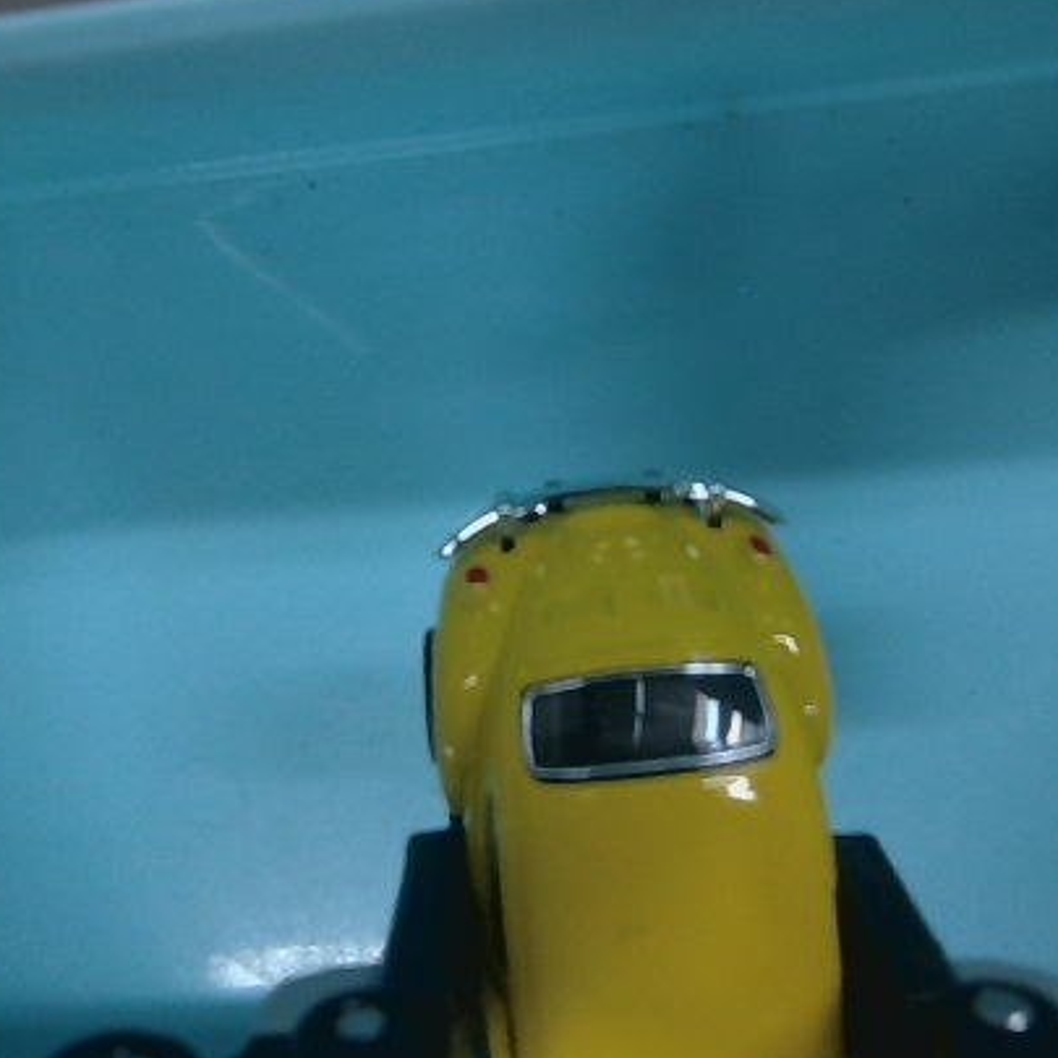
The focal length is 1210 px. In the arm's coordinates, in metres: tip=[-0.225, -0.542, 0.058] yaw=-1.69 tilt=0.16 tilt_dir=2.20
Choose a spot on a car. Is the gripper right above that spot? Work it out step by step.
Car: at (633, 701)
Where the gripper would land: (659, 733)
Gap right in the picture ≈ 0.000 m
Gap up in the picture ≈ 0.041 m
Picture right, in the arm's axes = (cos(yaw), sin(yaw)) = (cos(-1.69), sin(-1.69)) = (-0.119, -0.993)
Picture up, in the arm's axes = (-sin(yaw), cos(yaw)) = (0.993, -0.119)
Move = gap right × picture right + gap up × picture up = 0.000 × (-0.119, -0.993) + 0.041 × (0.993, -0.119) = (0.041, -0.005) m
New position = tip + move = (-0.225, -0.542) + (0.041, -0.005) = (-0.184, -0.547) m
Distance to move = √(0.041² + (-0.005)²) = 0.041 m
Lined up (within 0.02 m)? 0.041 ≥ 0.02, so no
